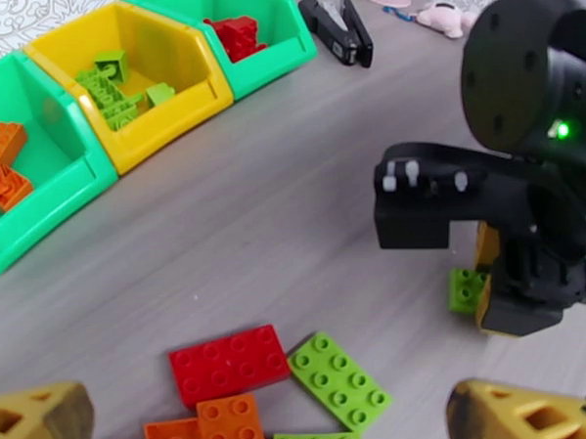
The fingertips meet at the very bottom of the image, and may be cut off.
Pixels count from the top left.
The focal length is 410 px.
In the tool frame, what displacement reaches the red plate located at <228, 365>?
2.0cm left, 9.2cm down, 9.7cm forward
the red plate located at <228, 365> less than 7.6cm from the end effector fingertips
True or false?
false
